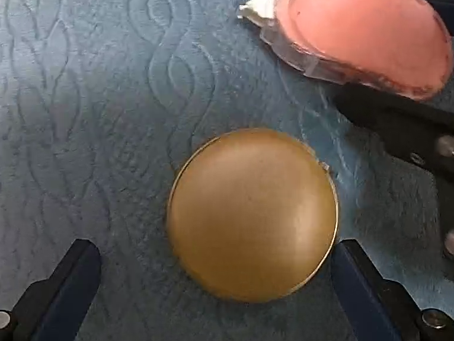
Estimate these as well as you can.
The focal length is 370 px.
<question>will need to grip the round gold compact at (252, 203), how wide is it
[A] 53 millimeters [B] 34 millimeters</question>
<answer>[A] 53 millimeters</answer>
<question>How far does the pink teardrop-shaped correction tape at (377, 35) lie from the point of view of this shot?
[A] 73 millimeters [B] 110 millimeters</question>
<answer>[B] 110 millimeters</answer>
